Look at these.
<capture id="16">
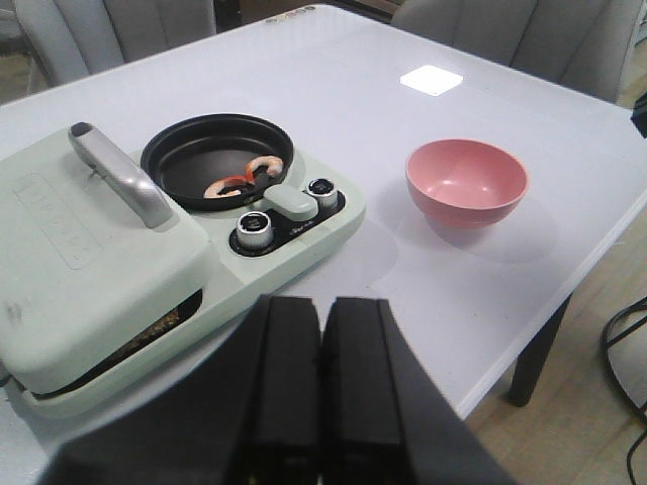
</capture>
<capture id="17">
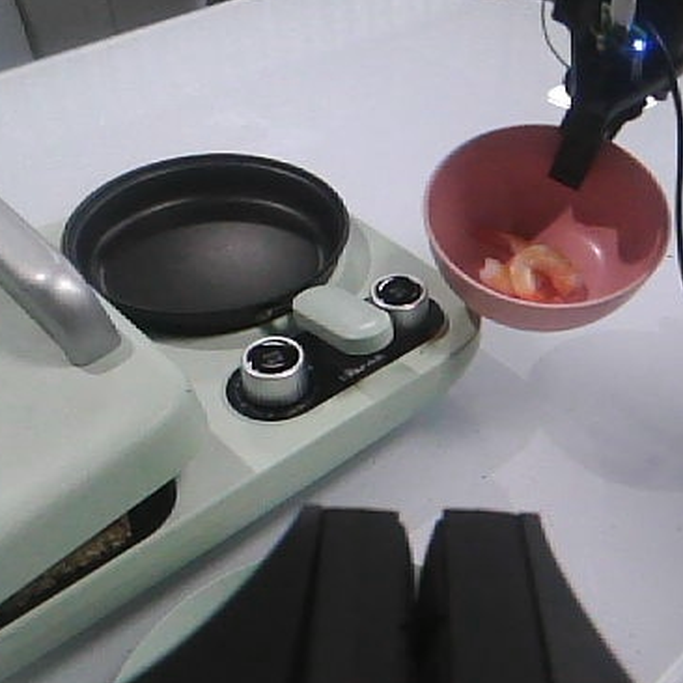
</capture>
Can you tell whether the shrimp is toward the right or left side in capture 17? right
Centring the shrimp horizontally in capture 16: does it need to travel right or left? right
